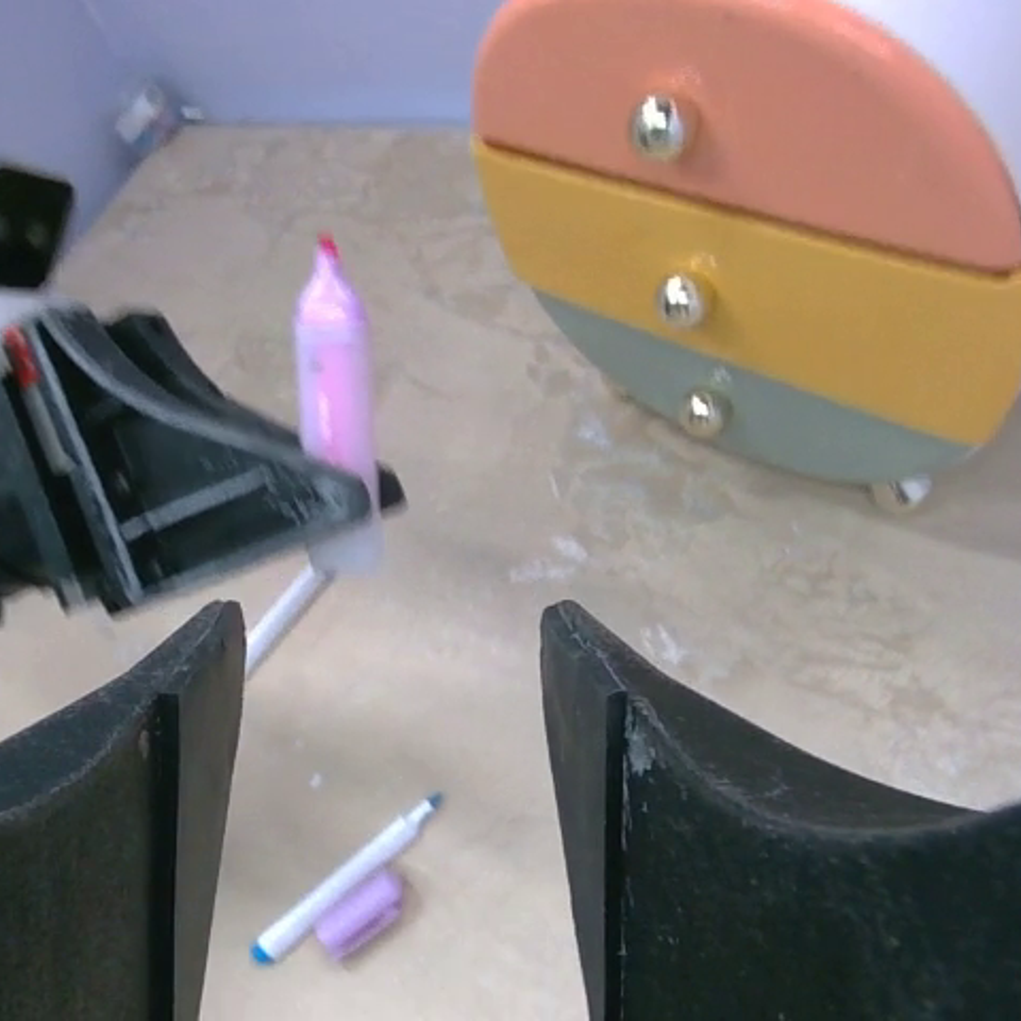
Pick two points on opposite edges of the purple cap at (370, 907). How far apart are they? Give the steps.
Actual size ~ 4.2 cm
Endpoints: (323, 947), (400, 883)
Size in pixels = sqrt((400 - 323)**2 + (947 - 883)**2) = 100 px
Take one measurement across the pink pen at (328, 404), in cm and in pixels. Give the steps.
Actual size ~ 2.1 cm
Endpoints: (301, 406), (371, 402)
Size in pixels = sqrt((371 - 301)**2 + (406 - 402)**2) = 70 px
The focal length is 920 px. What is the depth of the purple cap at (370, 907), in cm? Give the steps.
Depth = focal length * actual size / size in pixels = 920 * 4.2 / 100 = 38.6 cm
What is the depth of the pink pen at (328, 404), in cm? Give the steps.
Depth = focal length * actual size / size in pixels = 920 * 2.1 / 70 = 27.6 cm
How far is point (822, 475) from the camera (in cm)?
40.8
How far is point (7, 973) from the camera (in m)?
0.062
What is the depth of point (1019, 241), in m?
0.255
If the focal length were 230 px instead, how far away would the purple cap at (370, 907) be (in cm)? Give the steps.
Depth = focal length * actual size / size in pixels = 230 * 4.2 / 100 = 9.7 cm
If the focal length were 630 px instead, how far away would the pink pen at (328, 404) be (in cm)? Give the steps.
Depth = focal length * actual size / size in pixels = 630 * 2.1 / 70 = 18.9 cm
